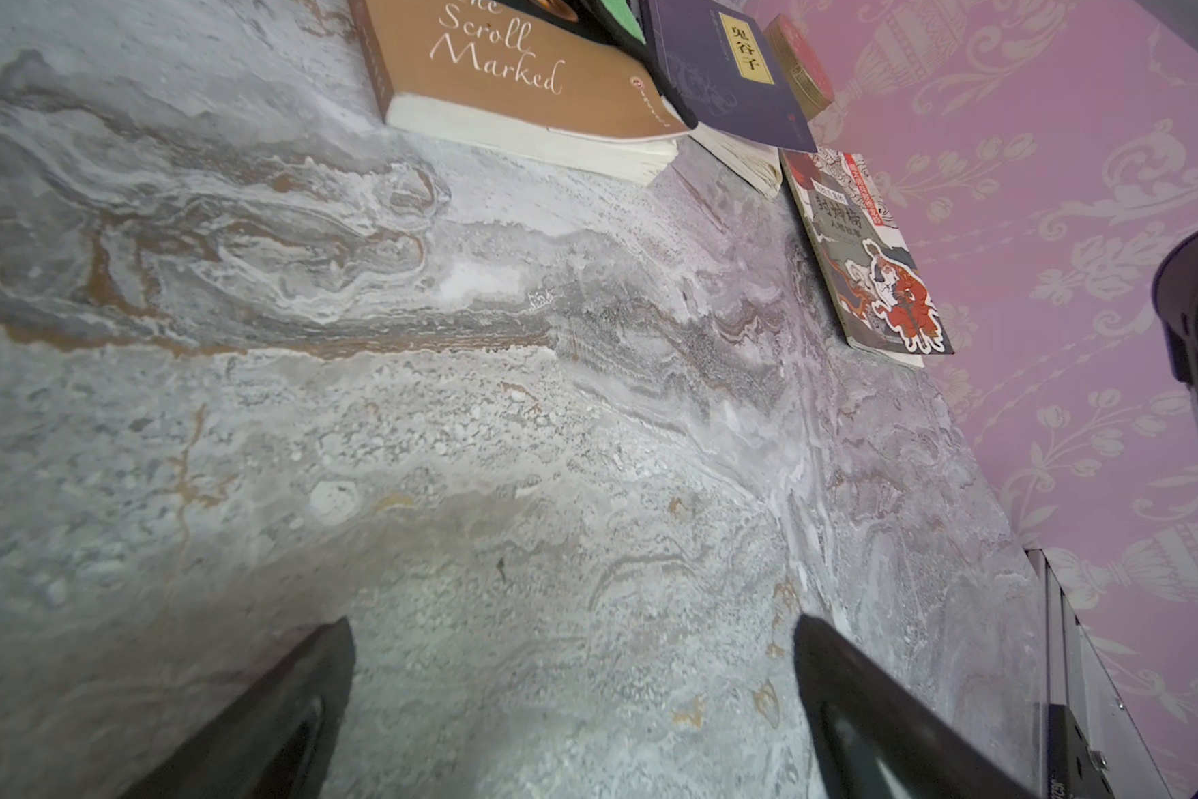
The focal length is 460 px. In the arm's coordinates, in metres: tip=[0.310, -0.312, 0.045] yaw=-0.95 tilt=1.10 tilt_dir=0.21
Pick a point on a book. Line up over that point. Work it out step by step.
Book: at (498, 69)
Going straight down, the gripper lands at: (493, 643)
Offset right in the picture ≈ -0.023 m
Offset up in the picture ≈ 0.188 m
Picture right, in the arm's axes = (cos(yaw), sin(yaw)) = (cos(-0.95), sin(-0.95)) = (0.582, -0.813)
Picture up, in the arm's axes = (-sin(yaw), cos(yaw)) = (0.813, 0.582)
Move = offset right * picture right + offset up * picture up = -0.023 * (0.582, -0.813) + 0.188 * (0.813, 0.582) = (0.139, 0.128) m
New position = tip + move = (0.310, -0.312) + (0.139, 0.128) = (0.449, -0.184) m
Distance to move = sqrt(0.139^2 + 0.128^2) = 0.189 m
Lined up before the move (within 0.02 m)? 0.189 >= 0.02, so no
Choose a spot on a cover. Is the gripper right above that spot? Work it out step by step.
Cover: at (711, 50)
Going straight down, the gripper lands at: (493, 643)
Offset right in the picture ≈ 0.148 m
Offset up in the picture ≈ 0.386 m
Picture right, in the arm's axes = (cos(yaw), sin(yaw)) = (cos(-0.95), sin(-0.95)) = (0.582, -0.813)
Picture up, in the arm's axes = (-sin(yaw), cos(yaw)) = (0.813, 0.582)
Move = offset right * picture right + offset up * picture up = 0.148 * (0.582, -0.813) + 0.386 * (0.813, 0.582) = (0.400, 0.104) m
New position = tip + move = (0.310, -0.312) + (0.400, 0.104) = (0.710, -0.208) m
Distance to move = sqrt(0.400^2 + 0.104^2) = 0.413 m
Lined up (within 0.02 m)? 0.413 >= 0.02, so no
